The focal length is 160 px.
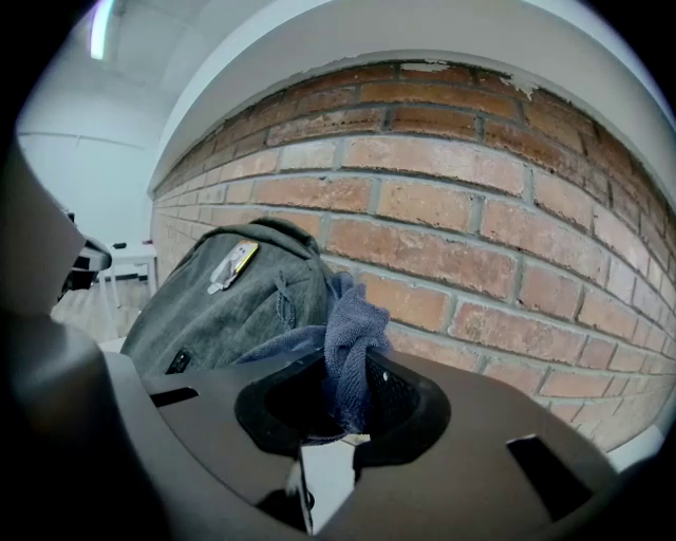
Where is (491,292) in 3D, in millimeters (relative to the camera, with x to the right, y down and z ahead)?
(156, 25, 135)

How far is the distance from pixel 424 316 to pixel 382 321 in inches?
3.55

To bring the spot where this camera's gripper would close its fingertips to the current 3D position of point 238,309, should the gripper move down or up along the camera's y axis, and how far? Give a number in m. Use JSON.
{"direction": "up", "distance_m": 0.019}

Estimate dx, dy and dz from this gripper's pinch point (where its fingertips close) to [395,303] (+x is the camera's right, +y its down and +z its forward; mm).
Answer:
(66, -13, 73)

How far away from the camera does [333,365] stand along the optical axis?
92mm

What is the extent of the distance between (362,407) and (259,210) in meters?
0.316

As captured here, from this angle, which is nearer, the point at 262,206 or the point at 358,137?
the point at 358,137

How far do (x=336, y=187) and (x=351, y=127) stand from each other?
0.096m

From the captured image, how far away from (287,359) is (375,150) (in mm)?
233

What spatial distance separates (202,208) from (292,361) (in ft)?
1.860

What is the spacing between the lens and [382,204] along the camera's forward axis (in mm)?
177

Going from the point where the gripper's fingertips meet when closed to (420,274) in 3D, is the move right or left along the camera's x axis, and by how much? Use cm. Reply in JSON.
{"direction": "right", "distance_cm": 9.0}

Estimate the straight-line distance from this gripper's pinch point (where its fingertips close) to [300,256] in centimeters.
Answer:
9.0

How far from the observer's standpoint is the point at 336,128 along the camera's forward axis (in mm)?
191

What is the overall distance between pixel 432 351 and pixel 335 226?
0.196m

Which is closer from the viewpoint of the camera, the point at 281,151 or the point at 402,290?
the point at 402,290

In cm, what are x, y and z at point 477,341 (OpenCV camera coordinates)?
(15.1, 8.3, 14.1)

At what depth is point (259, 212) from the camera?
0.263 meters

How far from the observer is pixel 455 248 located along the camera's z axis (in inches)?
5.86

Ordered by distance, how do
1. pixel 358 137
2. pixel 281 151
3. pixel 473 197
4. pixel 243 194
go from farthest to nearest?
pixel 243 194
pixel 281 151
pixel 358 137
pixel 473 197

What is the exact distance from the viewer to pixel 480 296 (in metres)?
0.140

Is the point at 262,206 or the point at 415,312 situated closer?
the point at 415,312

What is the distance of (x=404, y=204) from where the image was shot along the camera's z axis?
16.7cm

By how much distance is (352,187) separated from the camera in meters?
0.190

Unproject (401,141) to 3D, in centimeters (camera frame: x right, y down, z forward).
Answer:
(6.9, -15.7, 15.9)

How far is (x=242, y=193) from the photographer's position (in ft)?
0.934

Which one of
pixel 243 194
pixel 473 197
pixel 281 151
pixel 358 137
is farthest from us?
pixel 243 194
